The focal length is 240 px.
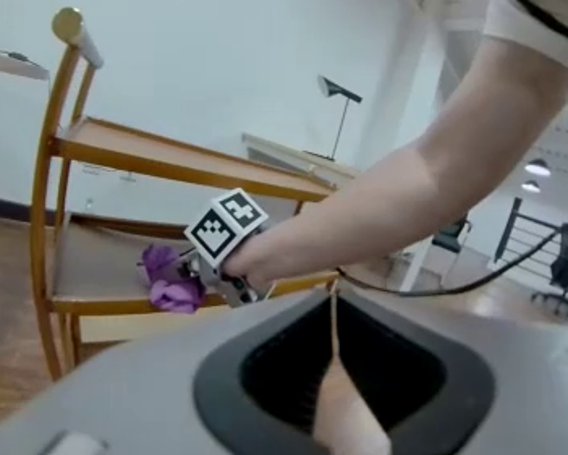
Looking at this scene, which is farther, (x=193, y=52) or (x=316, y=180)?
(x=193, y=52)

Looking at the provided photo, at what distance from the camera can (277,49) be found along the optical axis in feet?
3.831

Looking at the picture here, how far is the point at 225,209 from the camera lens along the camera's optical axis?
0.311 meters

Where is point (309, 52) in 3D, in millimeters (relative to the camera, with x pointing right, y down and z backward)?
(146, -1092, -1276)

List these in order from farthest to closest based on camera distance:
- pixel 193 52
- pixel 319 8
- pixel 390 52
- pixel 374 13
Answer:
pixel 390 52, pixel 374 13, pixel 319 8, pixel 193 52

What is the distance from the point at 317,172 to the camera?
0.864 m

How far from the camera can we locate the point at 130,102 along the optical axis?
946 millimetres

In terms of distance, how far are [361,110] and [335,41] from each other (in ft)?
1.950

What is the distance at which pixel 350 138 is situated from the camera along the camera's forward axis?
5.848 feet

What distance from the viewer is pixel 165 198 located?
53.44 inches

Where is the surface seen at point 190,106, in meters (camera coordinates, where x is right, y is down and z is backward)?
(-0.487, -0.589, -1.097)

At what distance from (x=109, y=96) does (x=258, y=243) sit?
112.1cm

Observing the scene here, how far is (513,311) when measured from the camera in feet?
5.274

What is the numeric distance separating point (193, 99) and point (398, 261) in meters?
2.027

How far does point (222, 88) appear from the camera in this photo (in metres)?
1.134

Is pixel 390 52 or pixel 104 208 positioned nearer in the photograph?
pixel 104 208

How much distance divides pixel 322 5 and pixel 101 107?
1.424 m

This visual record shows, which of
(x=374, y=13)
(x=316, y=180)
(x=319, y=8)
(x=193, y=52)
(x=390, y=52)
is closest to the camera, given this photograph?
(x=316, y=180)

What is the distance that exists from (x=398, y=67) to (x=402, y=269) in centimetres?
177.7

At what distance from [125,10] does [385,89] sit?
1947mm

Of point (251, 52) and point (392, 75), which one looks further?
point (392, 75)

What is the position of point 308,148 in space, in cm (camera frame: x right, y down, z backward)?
(16.3, -54.1, -160.4)

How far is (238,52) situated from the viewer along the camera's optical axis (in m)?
1.077
